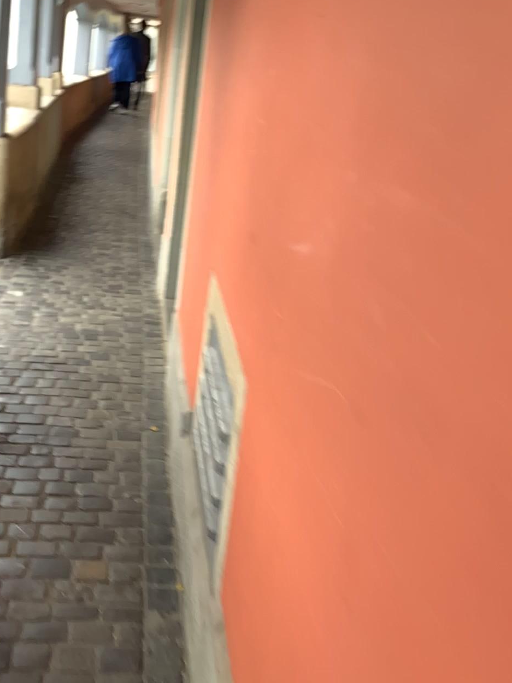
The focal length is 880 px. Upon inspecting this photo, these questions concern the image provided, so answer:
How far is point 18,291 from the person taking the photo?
184 inches

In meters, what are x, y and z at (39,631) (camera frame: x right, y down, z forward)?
(-0.50, 0.68, 2.04)

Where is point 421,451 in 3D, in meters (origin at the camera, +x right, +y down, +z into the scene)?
(0.13, 0.09, 0.70)

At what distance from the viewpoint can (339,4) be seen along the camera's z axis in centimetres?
112

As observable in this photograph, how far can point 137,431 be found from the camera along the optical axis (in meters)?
3.19

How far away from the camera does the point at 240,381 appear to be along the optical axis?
174cm

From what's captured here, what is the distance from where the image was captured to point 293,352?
1.23m

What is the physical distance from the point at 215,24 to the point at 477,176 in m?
2.20

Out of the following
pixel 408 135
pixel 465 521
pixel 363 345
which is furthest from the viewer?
pixel 363 345

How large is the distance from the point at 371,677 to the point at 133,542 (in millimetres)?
1762

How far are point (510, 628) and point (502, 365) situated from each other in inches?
6.2

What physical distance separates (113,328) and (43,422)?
1.14m

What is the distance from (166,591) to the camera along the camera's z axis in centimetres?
226

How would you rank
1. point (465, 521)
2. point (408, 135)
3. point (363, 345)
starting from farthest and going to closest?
1. point (363, 345)
2. point (408, 135)
3. point (465, 521)

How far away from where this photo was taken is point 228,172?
7.50 feet

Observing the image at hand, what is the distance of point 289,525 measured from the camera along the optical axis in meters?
1.17

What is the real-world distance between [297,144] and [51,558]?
58.0 inches

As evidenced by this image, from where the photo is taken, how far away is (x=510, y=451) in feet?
1.78

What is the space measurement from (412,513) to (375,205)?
0.32 m

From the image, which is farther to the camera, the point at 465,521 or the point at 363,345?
the point at 363,345

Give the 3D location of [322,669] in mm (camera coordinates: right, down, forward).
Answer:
(70, 348, 950)
